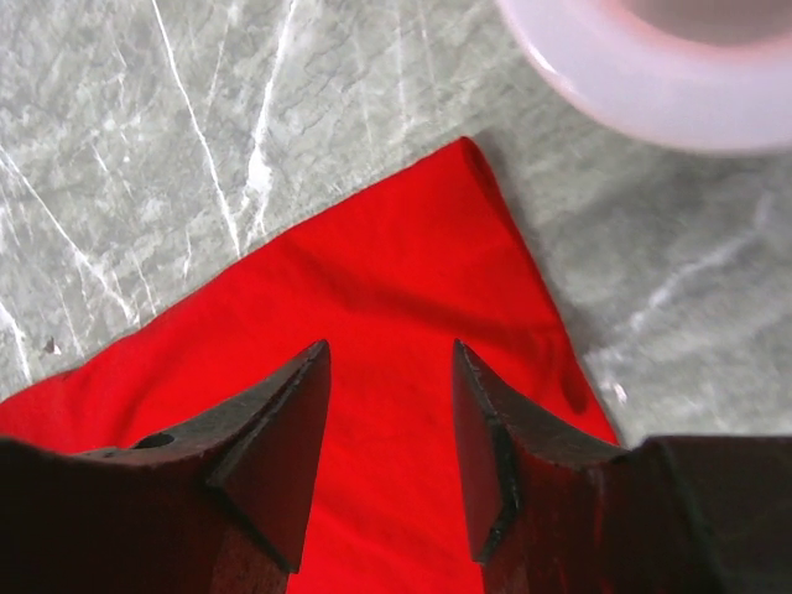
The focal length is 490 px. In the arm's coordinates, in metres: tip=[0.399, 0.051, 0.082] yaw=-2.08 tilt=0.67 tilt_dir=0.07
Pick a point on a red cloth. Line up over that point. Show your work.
Red cloth: pixel (418, 265)
Where the gripper would land: (456, 292)
Error right in the image: about -0.016 m
Error up in the image: about 0.010 m
Image right, in the arm's axes = (cos(yaw), sin(yaw)) = (cos(-2.08), sin(-2.08)) = (-0.487, -0.873)
Image up, in the arm's axes = (-sin(yaw), cos(yaw)) = (0.873, -0.487)
Move = error right * image right + error up * image up = -0.016 * (-0.487, -0.873) + 0.010 * (0.873, -0.487) = (0.017, 0.009) m
Goal = tip + move = (0.399, 0.051) + (0.017, 0.009) = (0.416, 0.060) m
Length of the move = sqrt(0.017^2 + 0.009^2) = 0.019 m
Lined up to begin with (within 0.02 m)? 0.019 < 0.02, so yes
